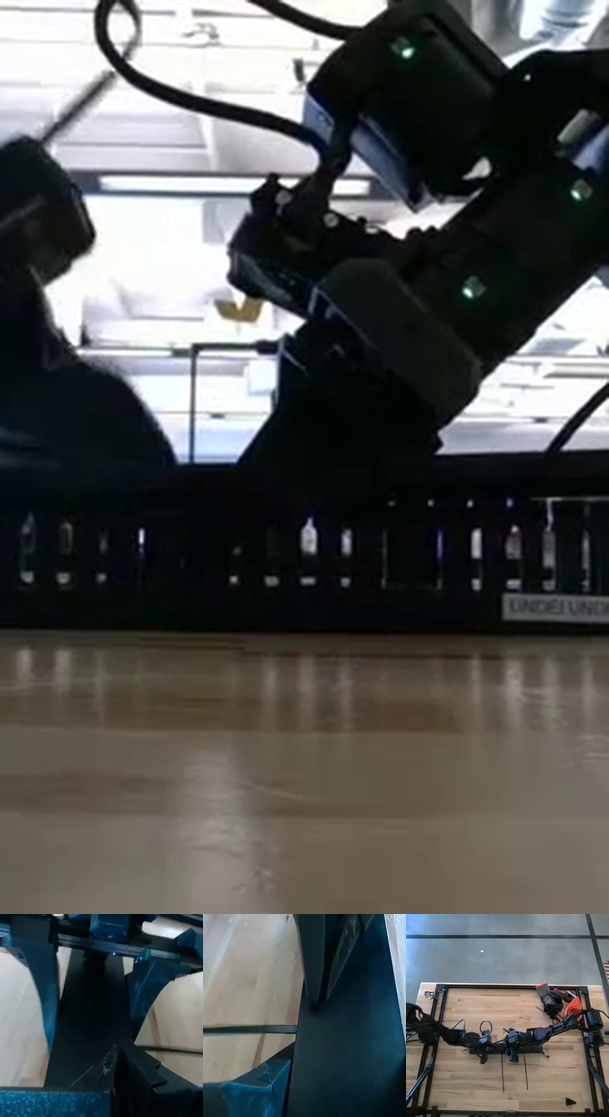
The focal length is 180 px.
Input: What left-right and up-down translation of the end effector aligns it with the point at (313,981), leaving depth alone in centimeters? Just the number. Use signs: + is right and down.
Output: [-1.8, -4.2]
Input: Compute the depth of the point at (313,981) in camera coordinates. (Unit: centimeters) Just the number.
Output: 7.8
